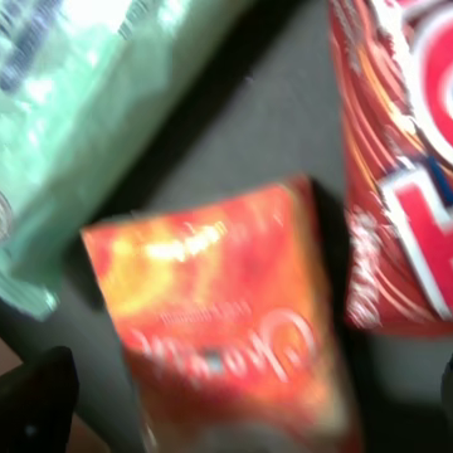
If the gripper moves 20 mm in the direction it points, is it still short of the pale green packet, or not? (yes/no)
=> Yes
How far do I shift left or right to line up with the pale green packet? Measure in millimetres. A rough figure will do.
=> Left 58 mm
Report fingertip-to-red snack wrapper @ (212, 277) range. Measure in millimetres. A rough figure will do.
=> About 25 mm
vertical offset of the pale green packet from the tool axis in the gripper frame? Measure in millimetres. A rough figure will do.
=> Up 58 mm
